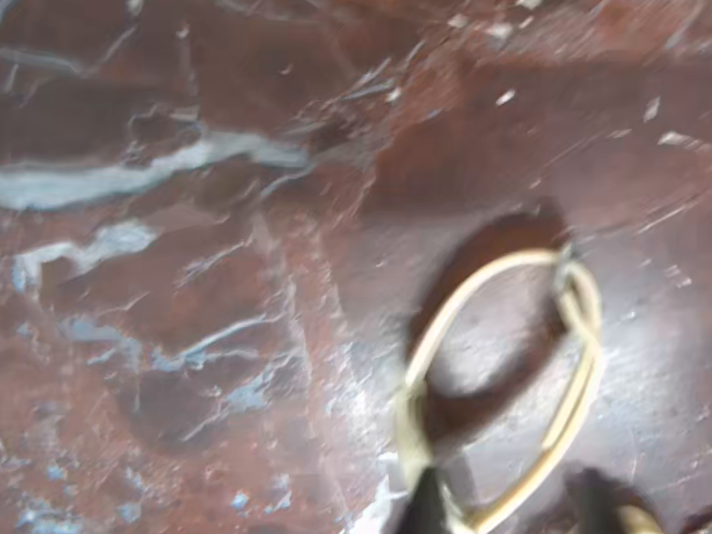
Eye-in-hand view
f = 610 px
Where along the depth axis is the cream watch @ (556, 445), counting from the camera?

Roughly 18.4 centimetres.

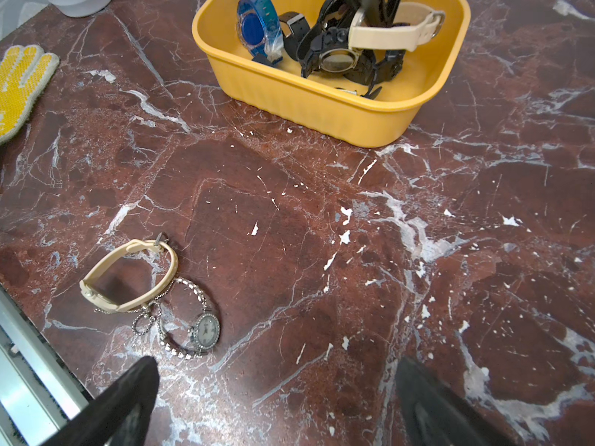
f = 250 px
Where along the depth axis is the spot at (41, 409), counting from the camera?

Roughly 18.2 centimetres.

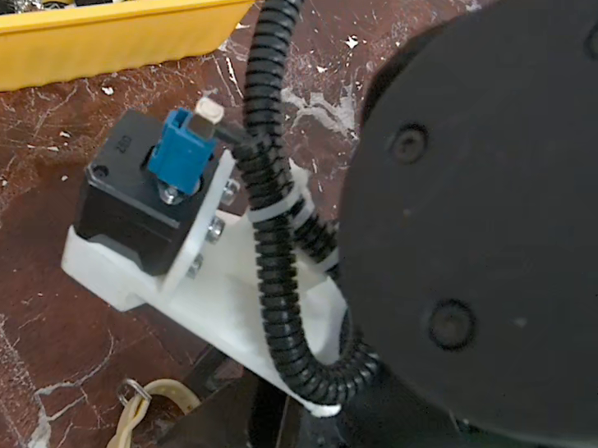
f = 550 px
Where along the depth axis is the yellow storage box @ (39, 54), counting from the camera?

Roughly 24.9 centimetres.

